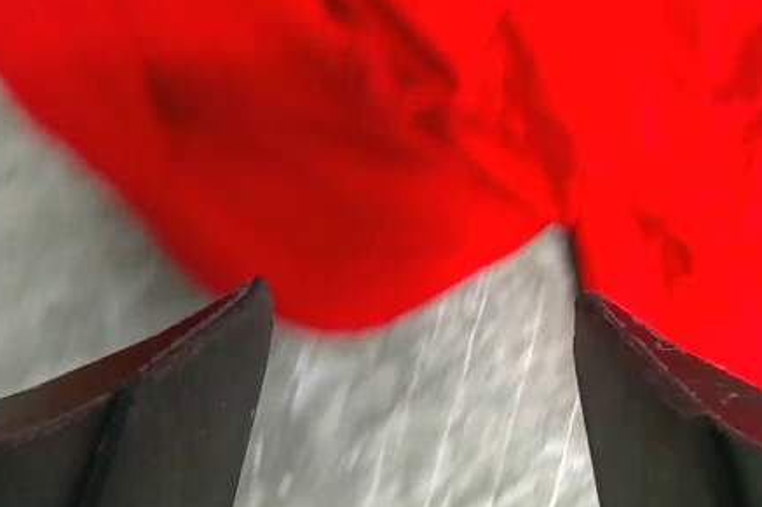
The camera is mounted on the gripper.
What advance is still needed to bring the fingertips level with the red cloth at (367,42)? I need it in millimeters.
About 74 mm.
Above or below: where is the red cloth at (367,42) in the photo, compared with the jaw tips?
Above.
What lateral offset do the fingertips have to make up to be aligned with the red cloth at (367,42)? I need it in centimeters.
1.7 cm left.
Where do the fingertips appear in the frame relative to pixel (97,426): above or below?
Above.
